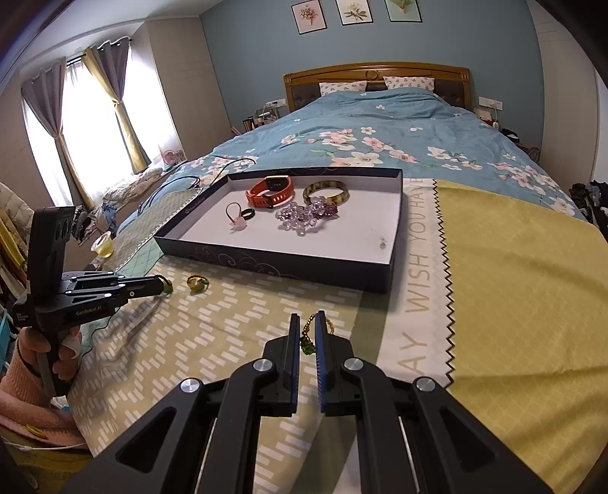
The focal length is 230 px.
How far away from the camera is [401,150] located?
0.668m

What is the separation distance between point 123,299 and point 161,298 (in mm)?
53

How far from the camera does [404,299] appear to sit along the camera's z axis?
17.0cm

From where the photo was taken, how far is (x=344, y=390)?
71mm

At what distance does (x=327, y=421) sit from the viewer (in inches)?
4.59

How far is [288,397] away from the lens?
0.068 metres

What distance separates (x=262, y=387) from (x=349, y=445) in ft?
0.260

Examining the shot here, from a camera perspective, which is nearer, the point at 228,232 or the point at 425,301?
the point at 425,301

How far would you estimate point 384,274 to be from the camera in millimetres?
163

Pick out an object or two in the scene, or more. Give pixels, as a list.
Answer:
- green stone (309, 339)
- yellow ring (198, 283)

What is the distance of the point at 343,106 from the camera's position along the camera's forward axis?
146.7 cm

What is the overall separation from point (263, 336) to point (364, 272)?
90mm

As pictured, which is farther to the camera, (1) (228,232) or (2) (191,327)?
(1) (228,232)

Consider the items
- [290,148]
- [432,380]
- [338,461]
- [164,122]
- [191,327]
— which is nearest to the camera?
[432,380]

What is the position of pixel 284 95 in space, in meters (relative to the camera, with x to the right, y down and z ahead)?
(-0.231, -1.826, 2.067)

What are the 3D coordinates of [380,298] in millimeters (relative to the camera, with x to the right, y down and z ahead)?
(59, 28, 176)

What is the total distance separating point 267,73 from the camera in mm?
1914

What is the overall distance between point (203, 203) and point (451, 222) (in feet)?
1.182
